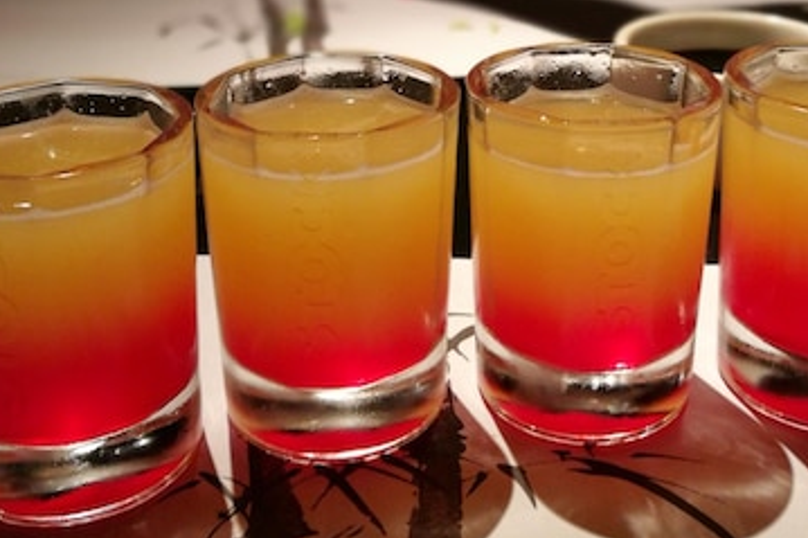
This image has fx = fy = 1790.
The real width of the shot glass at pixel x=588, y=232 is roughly 0.038 meters.
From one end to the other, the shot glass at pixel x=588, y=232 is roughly 0.066 meters.
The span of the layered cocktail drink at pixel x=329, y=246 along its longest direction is 0.066 meters.
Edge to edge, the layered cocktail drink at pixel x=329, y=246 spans 0.038 meters.
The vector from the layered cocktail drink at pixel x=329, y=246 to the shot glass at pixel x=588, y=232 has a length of 0.042 meters.
